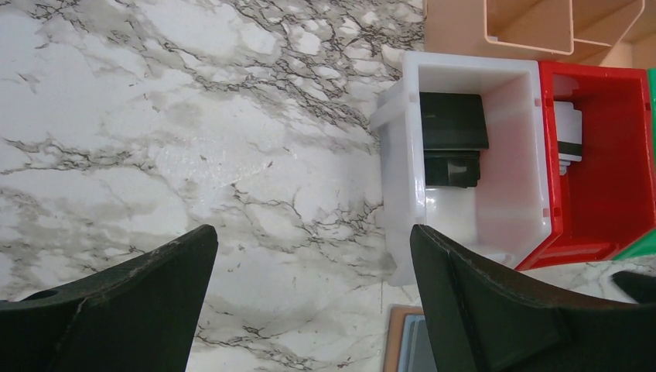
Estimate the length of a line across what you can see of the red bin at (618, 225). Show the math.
Actual size ~ 18.1 cm
Edge pixels: (584, 261), (602, 67)
Size in pixels = sqrt((602 - 584)**2 + (261 - 67)**2) = 195 px
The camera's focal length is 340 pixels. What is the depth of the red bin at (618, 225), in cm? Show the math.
Depth = focal length * actual size / size in pixels = 340 * 18.1 / 195 = 31.6 cm
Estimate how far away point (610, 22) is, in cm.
31.2
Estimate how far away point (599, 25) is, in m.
0.321
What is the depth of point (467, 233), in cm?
33.2
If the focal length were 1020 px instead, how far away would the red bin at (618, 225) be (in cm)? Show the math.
Depth = focal length * actual size / size in pixels = 1020 * 18.1 / 195 = 94.7 cm
